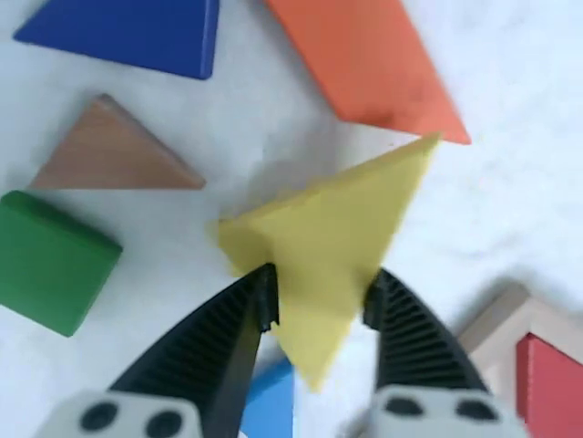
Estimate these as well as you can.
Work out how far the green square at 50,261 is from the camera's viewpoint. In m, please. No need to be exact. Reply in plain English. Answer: 0.10 meters.
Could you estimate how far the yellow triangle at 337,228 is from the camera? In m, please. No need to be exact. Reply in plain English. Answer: About 0.08 meters.
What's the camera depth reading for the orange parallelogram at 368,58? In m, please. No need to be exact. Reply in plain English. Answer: Estimated at 0.08 meters.
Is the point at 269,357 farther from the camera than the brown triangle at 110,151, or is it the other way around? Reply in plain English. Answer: The point at 269,357 is further.
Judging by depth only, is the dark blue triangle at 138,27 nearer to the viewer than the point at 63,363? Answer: yes
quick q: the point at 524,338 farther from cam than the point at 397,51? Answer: yes
